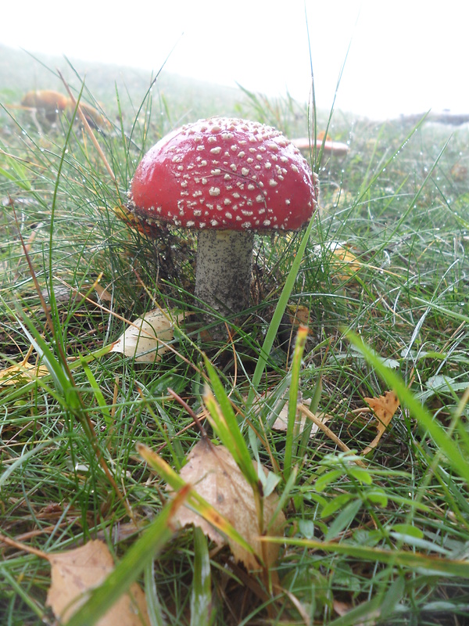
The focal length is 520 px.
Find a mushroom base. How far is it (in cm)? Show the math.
Pixel: (223, 274)
Edges: (218, 338), (227, 230)
Span in the image = √((227 - 218)² + (338 - 230)²) = 108 px
True span ≈ 5.8 cm
Distance from the camera = focal length · true span / span in the image = 520 · 5.8 / 108 = 27.9 cm
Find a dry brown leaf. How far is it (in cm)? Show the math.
Pixel: (228, 502)
Edges: (192, 449), (272, 562)
Span in the image = √((272 - 192)² + (562 - 449)²) = 138 px
True span ≈ 4.2 cm
Distance from the camera = focal length · true span / span in the image = 520 · 4.2 / 138 = 15.8 cm
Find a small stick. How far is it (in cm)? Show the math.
Pixel: (327, 431)
Edges: (298, 404), (365, 466)
Span in the image = √((365 - 298)² + (466 - 404)²) = 91 px
True span ≈ 3.3 cm
Distance from the camera = focal length · true span / span in the image = 520 · 3.3 / 91 = 18.9 cm
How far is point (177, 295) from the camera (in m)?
0.294
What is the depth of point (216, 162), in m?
0.229
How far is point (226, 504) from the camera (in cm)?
15.7
